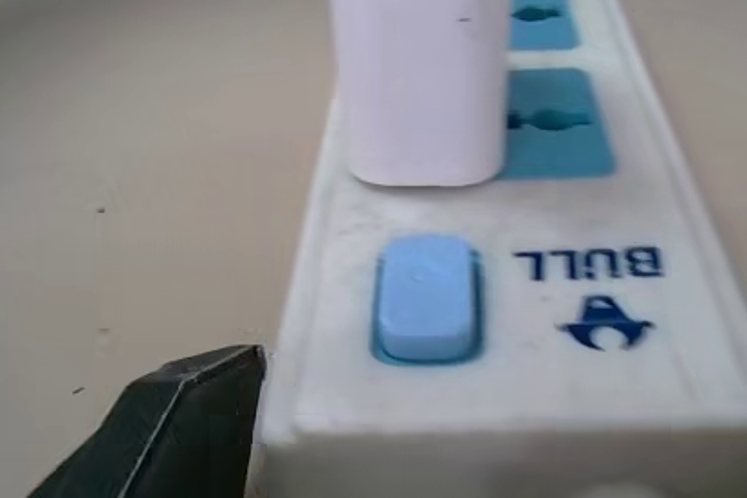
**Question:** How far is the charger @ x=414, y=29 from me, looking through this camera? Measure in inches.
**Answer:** 3.5

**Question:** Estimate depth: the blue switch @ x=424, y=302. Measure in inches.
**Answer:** 3.3

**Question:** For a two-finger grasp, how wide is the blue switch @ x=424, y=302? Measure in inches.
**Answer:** 0.5

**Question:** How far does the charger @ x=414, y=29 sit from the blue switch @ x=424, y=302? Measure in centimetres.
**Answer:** 3.5

